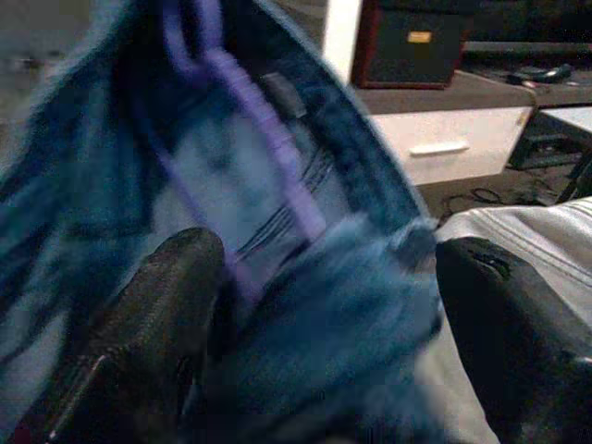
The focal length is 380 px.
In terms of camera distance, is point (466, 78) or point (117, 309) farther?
point (466, 78)

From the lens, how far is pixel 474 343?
0.082m

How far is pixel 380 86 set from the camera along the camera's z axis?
86.7 centimetres

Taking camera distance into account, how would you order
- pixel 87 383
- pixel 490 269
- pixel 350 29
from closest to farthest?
pixel 87 383 → pixel 490 269 → pixel 350 29

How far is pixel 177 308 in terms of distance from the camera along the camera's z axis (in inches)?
2.75

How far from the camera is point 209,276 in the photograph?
90mm

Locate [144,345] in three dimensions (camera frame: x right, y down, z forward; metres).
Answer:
(-0.025, 0.020, 0.060)

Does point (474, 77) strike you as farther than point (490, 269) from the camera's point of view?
Yes

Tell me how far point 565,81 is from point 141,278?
1187mm

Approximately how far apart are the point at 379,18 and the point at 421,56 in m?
0.133

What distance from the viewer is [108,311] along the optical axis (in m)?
0.064

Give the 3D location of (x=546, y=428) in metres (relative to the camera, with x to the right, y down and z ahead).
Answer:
(0.039, 0.033, 0.061)

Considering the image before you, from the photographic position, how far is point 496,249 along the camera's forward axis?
0.085 m

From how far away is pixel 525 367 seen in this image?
64mm

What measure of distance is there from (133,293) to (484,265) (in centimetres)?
7.1

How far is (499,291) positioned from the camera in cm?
7.3

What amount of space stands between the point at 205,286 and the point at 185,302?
1.3 centimetres
